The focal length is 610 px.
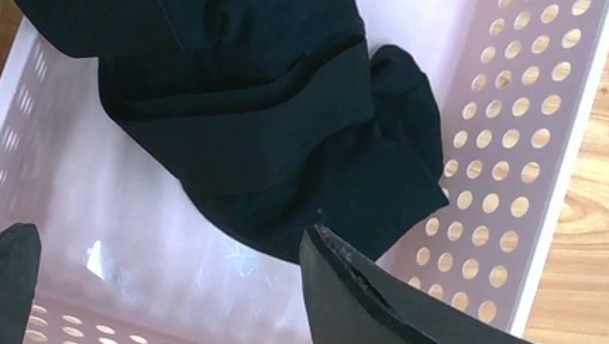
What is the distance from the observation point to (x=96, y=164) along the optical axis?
26.0 cm

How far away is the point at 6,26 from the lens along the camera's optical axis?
216 mm

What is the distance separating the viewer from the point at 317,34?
0.241 metres

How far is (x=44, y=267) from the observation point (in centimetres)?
25.0

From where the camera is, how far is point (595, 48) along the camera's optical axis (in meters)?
0.263

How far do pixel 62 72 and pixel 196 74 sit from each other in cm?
6.3

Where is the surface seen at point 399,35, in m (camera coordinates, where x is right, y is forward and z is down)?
(0.047, 0.321, -0.069)

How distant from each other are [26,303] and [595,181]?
1.100 feet

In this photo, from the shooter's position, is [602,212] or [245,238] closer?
[245,238]

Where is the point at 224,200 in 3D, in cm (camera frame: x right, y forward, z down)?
(-3.4, 25.3, 1.2)

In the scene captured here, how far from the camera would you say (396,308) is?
0.097m

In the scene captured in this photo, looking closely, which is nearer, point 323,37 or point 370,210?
point 323,37

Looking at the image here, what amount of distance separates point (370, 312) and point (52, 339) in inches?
6.10

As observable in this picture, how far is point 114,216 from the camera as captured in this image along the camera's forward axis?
0.865ft

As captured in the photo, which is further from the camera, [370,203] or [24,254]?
[370,203]

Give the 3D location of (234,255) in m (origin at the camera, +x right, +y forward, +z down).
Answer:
(-0.034, 0.288, 0.040)

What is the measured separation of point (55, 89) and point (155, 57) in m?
0.048

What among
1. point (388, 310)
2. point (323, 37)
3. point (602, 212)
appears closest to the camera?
point (388, 310)

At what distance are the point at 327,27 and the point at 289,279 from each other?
0.124 metres

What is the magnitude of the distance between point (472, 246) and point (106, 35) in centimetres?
18.0

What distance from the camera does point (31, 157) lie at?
24.6 centimetres

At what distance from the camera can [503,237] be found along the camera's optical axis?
0.269 metres

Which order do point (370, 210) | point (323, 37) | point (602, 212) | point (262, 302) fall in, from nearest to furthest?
point (323, 37)
point (370, 210)
point (262, 302)
point (602, 212)
